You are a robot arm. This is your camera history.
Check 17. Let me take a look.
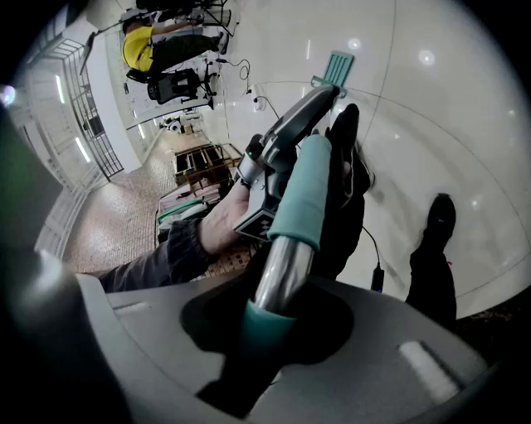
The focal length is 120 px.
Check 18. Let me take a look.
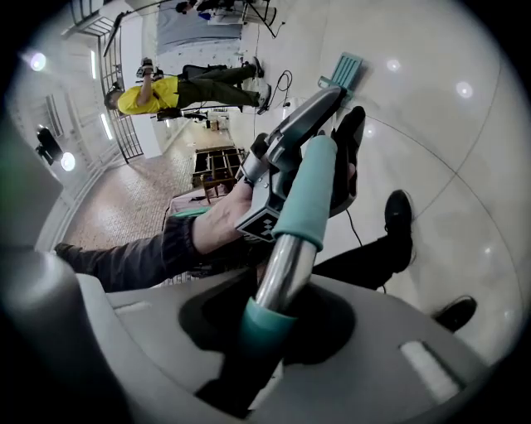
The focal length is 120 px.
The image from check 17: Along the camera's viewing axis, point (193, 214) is 1253 mm out.
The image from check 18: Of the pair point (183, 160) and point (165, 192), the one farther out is point (183, 160).
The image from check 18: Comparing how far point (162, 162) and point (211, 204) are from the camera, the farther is point (162, 162).
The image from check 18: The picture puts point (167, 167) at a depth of 2640 mm.
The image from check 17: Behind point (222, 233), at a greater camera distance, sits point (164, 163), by 2686 mm.
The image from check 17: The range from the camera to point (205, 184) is 1679 mm.
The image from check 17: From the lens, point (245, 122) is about 1157 mm away.
